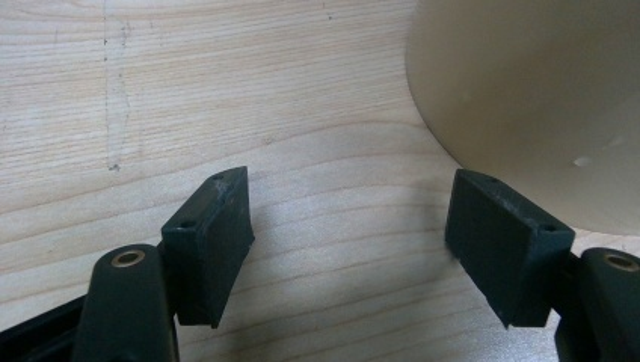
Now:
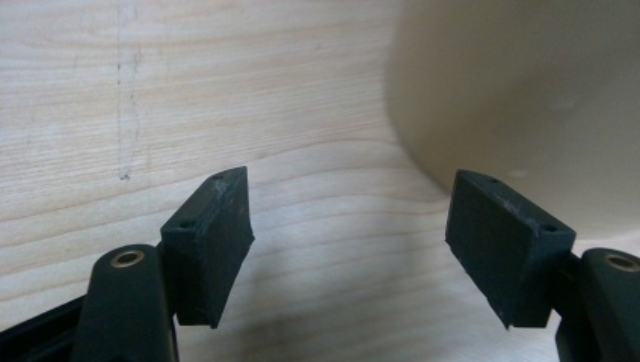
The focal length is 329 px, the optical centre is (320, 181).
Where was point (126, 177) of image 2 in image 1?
[115, 167]
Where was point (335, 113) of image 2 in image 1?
[352, 92]
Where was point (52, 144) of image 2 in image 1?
[31, 129]
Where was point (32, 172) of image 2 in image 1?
[9, 162]
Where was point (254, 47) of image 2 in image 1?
[257, 18]
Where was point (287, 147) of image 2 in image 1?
[297, 131]
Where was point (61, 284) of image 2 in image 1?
[43, 290]
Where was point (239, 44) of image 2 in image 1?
[240, 14]
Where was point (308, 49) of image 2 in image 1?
[319, 19]
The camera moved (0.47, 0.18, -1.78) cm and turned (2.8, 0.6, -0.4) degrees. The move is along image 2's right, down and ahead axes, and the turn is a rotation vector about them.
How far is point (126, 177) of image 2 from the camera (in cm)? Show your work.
Same point in image 1: (115, 167)
Lens distortion: small
Corrected for the turn = (115, 167) rotated by (-2.8, -0.6, 0.4) degrees = (110, 182)
Shift in x = 110 − 126 = -16 px
Pixels from centre = 110 − 320 = -210 px
Depth = (focal length × move right − pixels from centre × move ahead) / shift = (329 × 0.47 − (-210) × (-1.78)) / (-16) = (154.63 − 373.8) / (-16) = -219.17 / (-16) = 13.7 cm
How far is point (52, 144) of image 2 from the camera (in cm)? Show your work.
Same point in image 1: (31, 129)
Lens distortion: small
Corrected for the turn = (31, 129) rotated by (-2.8, -0.6, 0.4) degrees = (27, 143)
Shift in x = 27 − 52 = -25 px
Pixels from centre = 27 − 320 = -293 px
Depth = (focal length × move right − pixels from centre × move ahead) / shift = (329 × 0.47 − (-293) × (-1.78)) / (-25) = (154.63 − 521.54) / (-25) = -366.91 / (-25) = 14.7 cm
